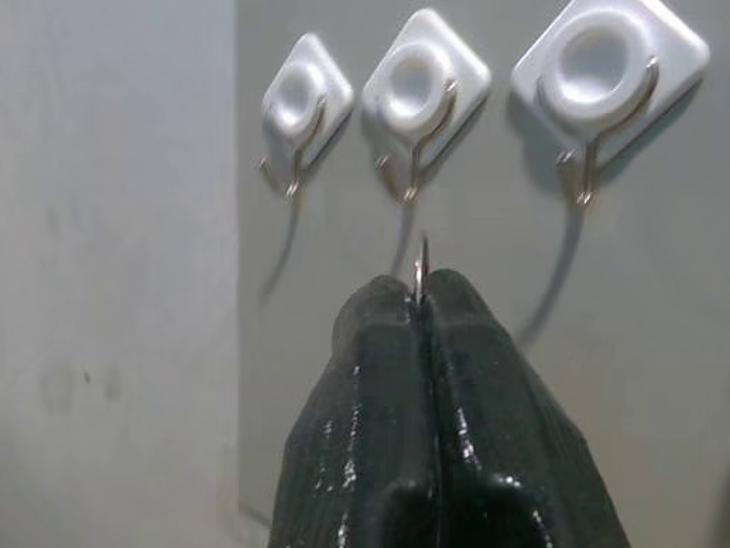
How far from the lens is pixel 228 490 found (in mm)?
289

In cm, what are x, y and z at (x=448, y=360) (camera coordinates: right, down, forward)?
(1.0, 1.1, 7.0)

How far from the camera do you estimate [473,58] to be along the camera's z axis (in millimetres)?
173

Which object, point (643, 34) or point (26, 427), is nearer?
point (643, 34)

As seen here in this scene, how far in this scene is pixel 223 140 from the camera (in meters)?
0.262

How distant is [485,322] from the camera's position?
78mm

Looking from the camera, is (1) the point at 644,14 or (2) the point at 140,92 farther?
(2) the point at 140,92

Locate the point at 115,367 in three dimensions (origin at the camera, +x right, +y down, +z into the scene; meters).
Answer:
(-0.159, 0.060, 0.366)

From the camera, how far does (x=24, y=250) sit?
1.480 feet

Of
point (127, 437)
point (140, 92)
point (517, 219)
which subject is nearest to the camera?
point (517, 219)

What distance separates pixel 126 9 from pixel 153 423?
23.3 cm

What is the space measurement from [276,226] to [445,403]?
0.186 meters

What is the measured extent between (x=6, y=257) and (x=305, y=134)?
382 mm

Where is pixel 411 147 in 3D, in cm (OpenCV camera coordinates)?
(1.6, -4.2, 18.9)

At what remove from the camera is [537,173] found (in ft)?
0.526

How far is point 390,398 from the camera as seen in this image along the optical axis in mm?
64

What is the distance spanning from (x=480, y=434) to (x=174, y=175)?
268mm

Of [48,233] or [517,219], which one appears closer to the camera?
[517,219]

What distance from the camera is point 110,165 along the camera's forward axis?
341 millimetres

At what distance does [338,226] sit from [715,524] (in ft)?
0.481

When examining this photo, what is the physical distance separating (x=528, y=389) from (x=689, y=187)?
3.80 inches

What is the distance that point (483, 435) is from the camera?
0.199ft

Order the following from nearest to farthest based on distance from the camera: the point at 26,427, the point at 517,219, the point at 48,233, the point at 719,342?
1. the point at 719,342
2. the point at 517,219
3. the point at 48,233
4. the point at 26,427
